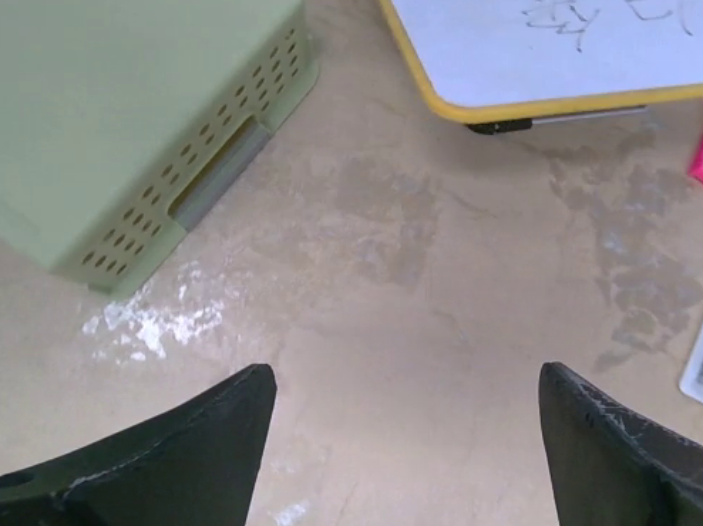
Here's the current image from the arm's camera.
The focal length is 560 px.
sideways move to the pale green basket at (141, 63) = 13.5 cm left
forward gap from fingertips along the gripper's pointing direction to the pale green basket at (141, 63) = 18.0 cm
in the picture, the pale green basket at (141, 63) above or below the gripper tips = above
